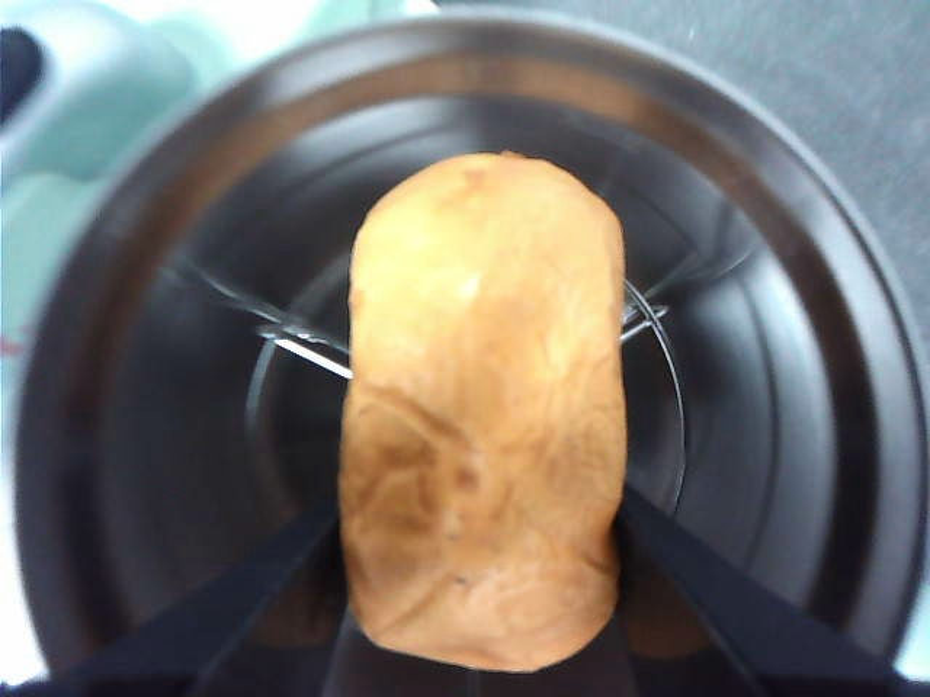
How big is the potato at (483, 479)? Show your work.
Actual size ~ 8.0 cm
Edge pixels: (483, 154), (483, 668)
Size in the image = 668 - 154 = 514 px
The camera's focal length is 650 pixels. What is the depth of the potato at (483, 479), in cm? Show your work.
Distance from the camera = focal length * actual size / size in the image = 650 * 8.0 / 514 = 10.1 cm
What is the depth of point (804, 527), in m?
0.127
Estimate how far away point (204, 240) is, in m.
0.121
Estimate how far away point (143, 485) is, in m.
0.128
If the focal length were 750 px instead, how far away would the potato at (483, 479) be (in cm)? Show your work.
Distance from the camera = focal length * actual size / size in the image = 750 * 8.0 / 514 = 11.7 cm
